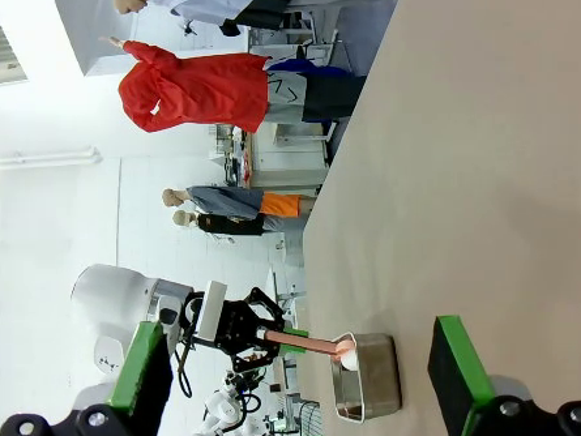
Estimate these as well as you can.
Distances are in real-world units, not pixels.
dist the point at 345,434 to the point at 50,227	5.485 m.
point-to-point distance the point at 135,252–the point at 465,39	5.570 m.
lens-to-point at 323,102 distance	2.542 m.
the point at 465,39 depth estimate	0.384 m.
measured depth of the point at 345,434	0.911 m.
